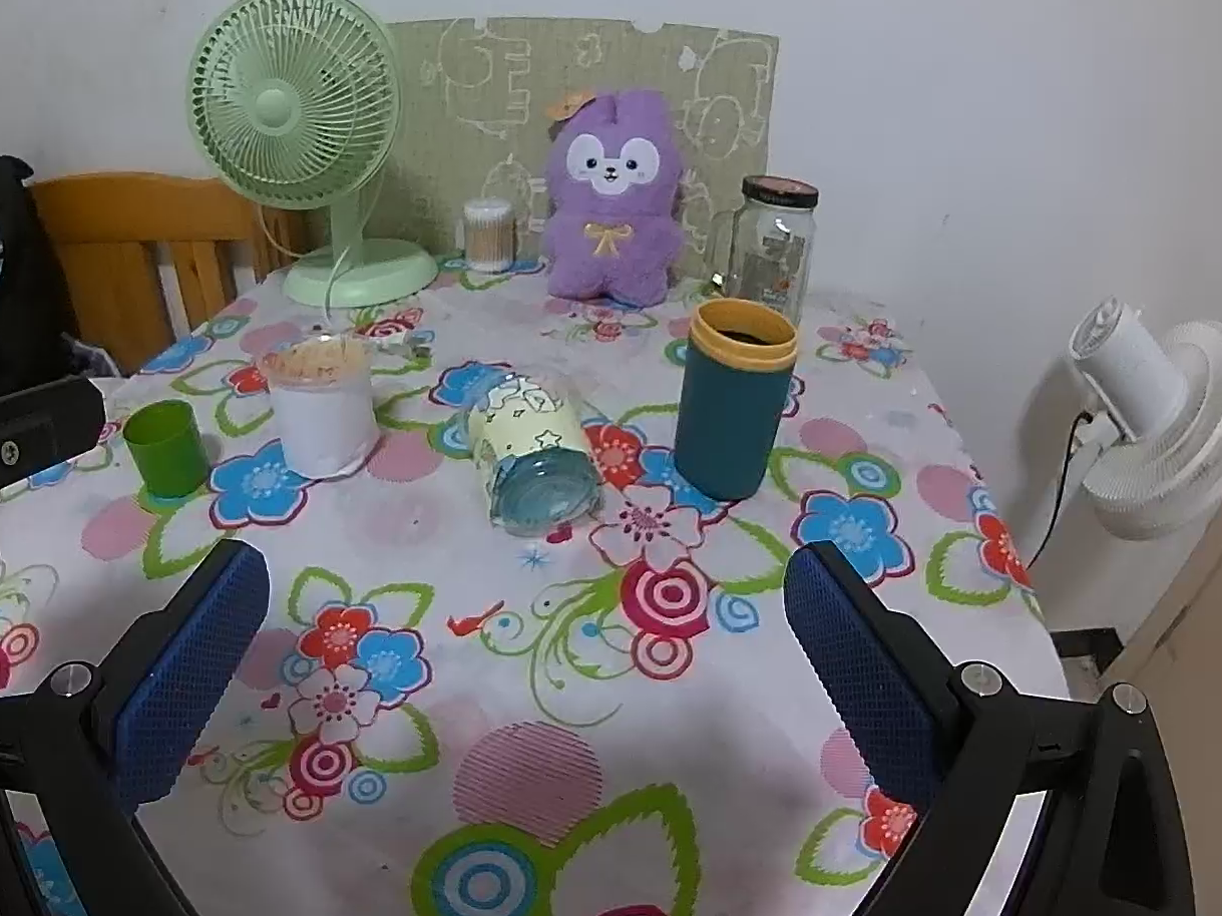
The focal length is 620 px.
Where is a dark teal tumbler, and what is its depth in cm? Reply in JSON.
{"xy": [740, 343], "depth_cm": 30.6}
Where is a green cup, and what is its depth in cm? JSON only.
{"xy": [160, 470], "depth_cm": 33.7}
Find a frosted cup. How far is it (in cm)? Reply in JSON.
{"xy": [322, 397], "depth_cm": 34.3}
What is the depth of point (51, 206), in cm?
80.3
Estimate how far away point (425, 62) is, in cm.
63.3
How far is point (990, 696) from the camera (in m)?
0.056
